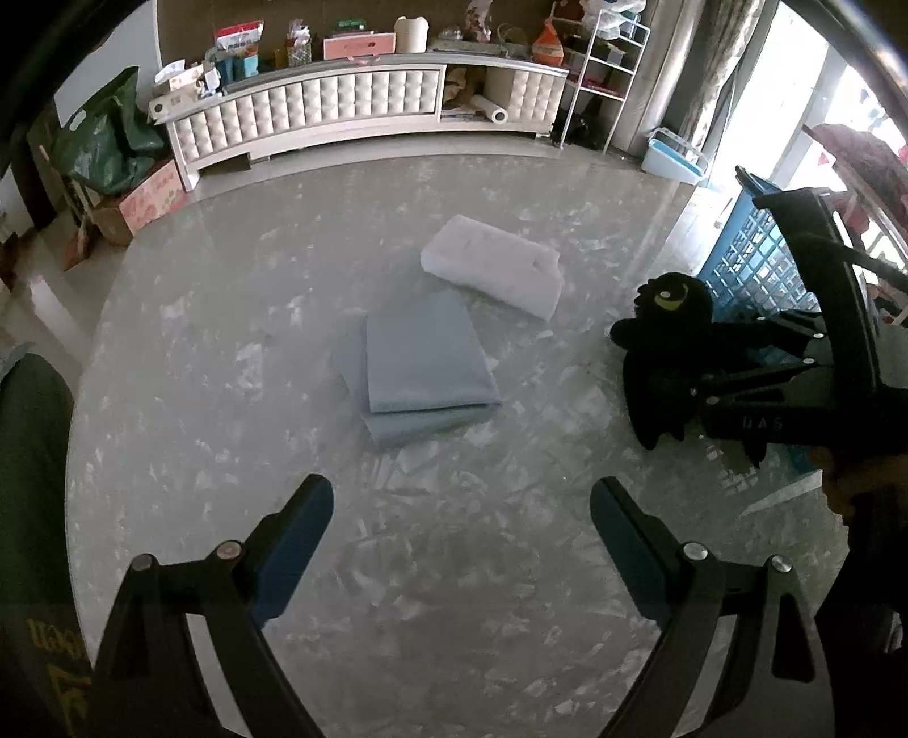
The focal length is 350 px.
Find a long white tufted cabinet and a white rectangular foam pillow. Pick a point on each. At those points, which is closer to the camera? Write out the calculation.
Long white tufted cabinet: pixel (352, 108), depth ≈ 103.5 cm
White rectangular foam pillow: pixel (494, 267), depth ≈ 22.8 cm
Comparison: 22.8 < 103.5
Answer: white rectangular foam pillow
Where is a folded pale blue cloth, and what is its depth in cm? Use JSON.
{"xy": [420, 364], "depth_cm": 19.5}
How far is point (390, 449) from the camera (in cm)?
17.7
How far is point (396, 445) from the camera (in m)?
0.178
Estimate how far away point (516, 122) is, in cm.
131.2
